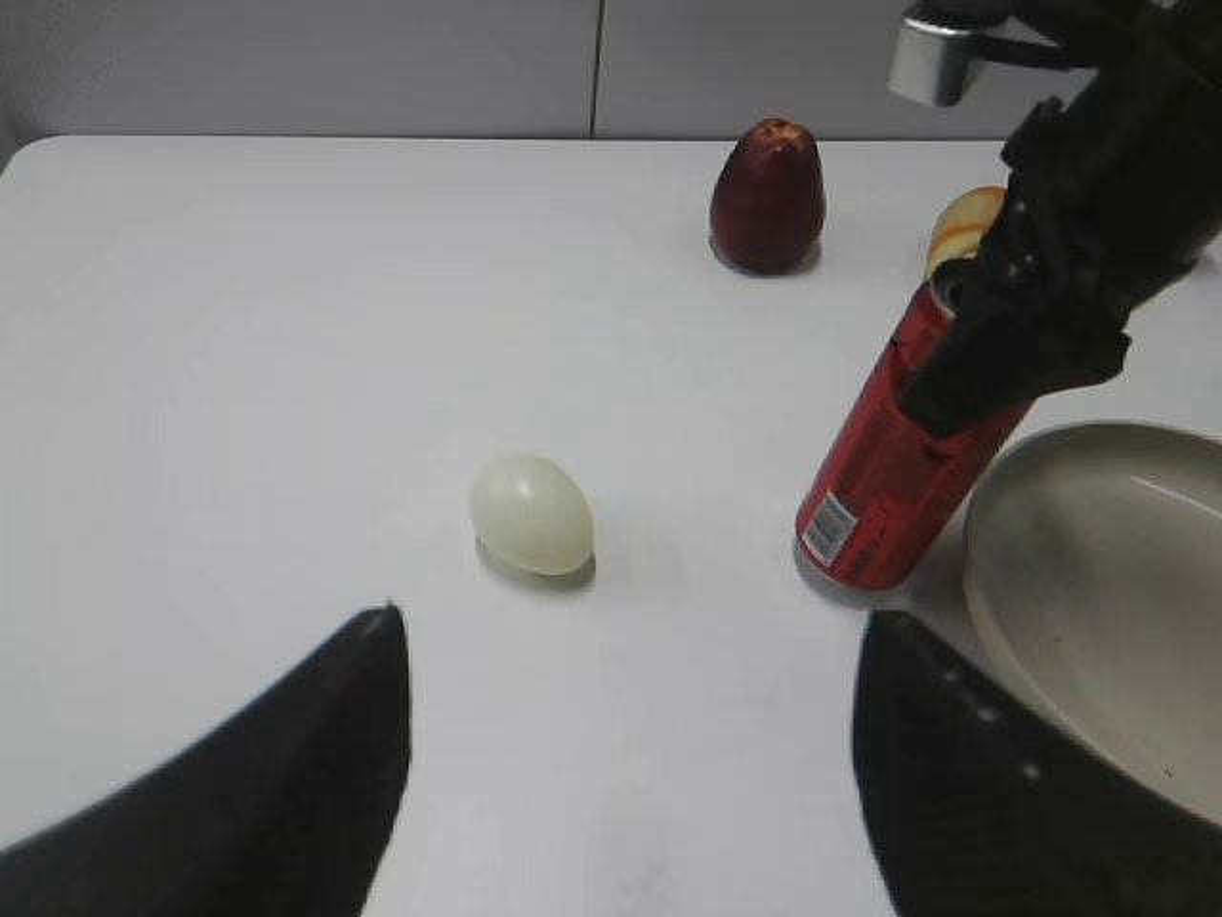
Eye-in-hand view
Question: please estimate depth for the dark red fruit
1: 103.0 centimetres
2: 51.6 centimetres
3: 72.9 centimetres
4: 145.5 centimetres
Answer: 2

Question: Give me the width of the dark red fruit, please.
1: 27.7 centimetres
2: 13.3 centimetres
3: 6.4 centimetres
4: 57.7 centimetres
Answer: 3

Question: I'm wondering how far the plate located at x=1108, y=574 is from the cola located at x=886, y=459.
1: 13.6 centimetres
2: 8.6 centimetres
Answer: 1

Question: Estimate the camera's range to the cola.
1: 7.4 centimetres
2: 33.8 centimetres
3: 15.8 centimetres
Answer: 2

